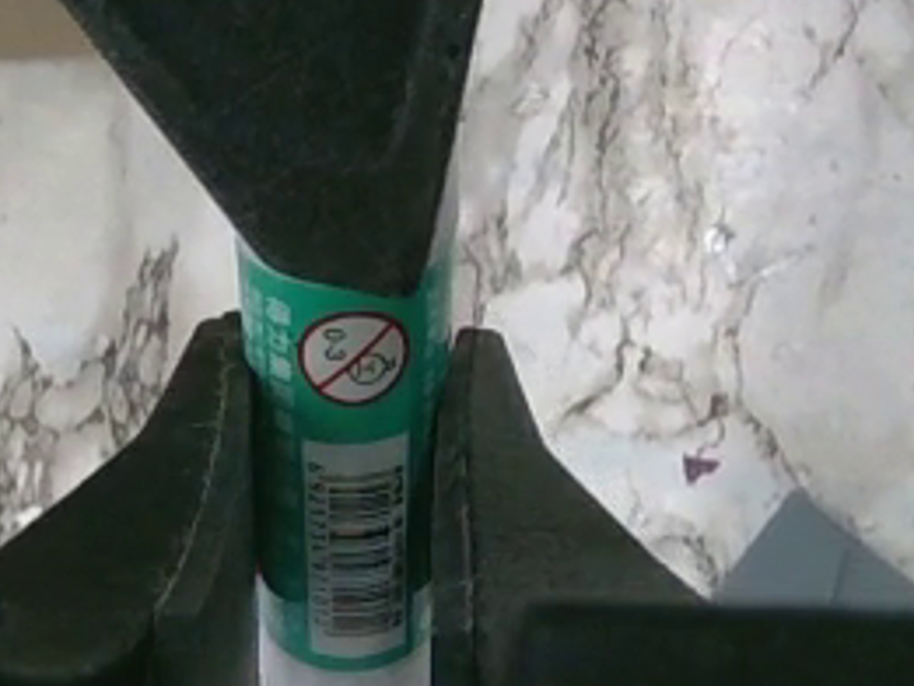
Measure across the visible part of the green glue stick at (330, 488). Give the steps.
Real size ~ 1.2 cm
Edge pixels: (255, 492), (430, 483)
Size in the image = sqrt((430 - 255)**2 + (492 - 483)**2) = 175 px
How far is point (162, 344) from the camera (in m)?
0.41
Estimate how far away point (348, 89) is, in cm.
9.9
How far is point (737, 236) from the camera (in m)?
0.38
